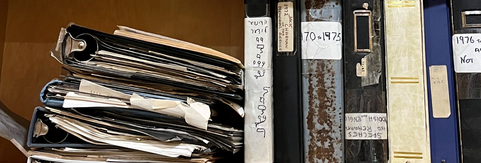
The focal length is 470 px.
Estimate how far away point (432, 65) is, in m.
0.705
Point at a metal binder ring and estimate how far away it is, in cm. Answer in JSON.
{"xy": [80, 47], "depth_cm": 69.3}
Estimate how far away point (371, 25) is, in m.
0.723
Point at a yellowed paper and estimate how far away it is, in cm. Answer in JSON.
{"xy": [439, 91], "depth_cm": 69.8}
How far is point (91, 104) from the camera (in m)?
0.688
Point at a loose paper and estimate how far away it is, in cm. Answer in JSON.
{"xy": [175, 109], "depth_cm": 68.7}
